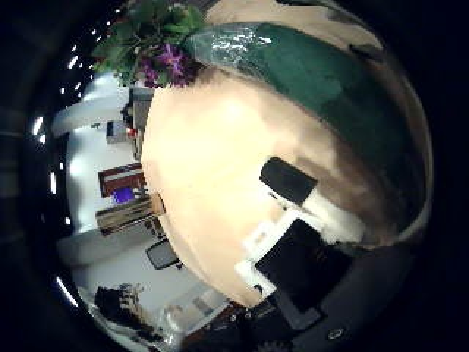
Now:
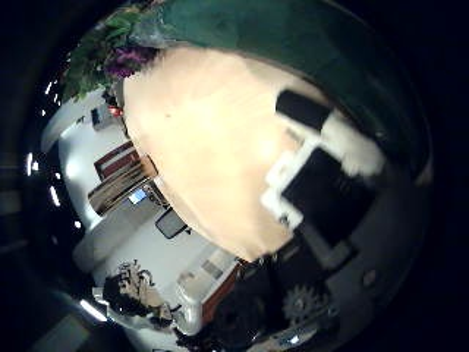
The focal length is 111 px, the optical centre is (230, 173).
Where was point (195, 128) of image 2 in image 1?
[209, 205]
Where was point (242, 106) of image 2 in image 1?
[243, 209]
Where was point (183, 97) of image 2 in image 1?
[203, 182]
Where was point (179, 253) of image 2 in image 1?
[166, 285]
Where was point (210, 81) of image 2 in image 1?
[224, 185]
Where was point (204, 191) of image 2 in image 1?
[208, 243]
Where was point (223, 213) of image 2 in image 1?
[222, 262]
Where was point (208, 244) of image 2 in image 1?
[199, 282]
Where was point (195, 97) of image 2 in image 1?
[212, 188]
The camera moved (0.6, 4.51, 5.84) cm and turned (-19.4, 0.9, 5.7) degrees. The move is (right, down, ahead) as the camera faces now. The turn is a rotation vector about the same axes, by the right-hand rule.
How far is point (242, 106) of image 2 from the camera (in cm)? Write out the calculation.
Same point in image 1: (243, 209)
Lens distortion: too large to triangulate
Estimated depth: about 7.2 cm
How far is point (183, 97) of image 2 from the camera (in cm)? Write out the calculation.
Same point in image 1: (203, 182)
Lens distortion: too large to triangulate
Estimated depth: about 10.0 cm
